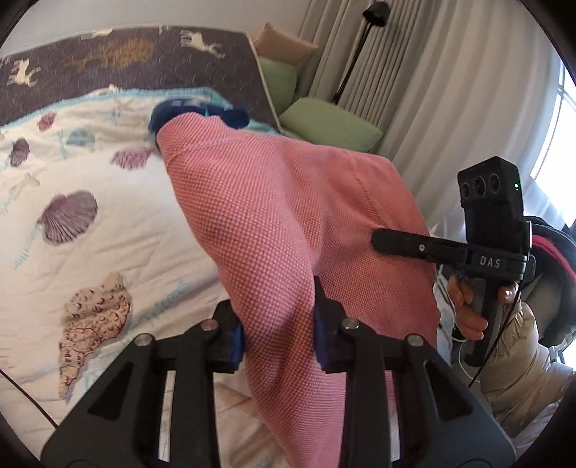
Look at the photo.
Q1. Say the depth of the surface at <192, 363>. [millimetres] Tell me briefly.
A1. 55 mm or so.

Q2. At which pixel can you see a quilt, and how far away, in millimetres?
A2. <90, 215>, 222 mm

Q3. So how far away from us is the surface at <360, 108> in this picture? [millimetres] Tell me briefly.
A3. About 1061 mm.

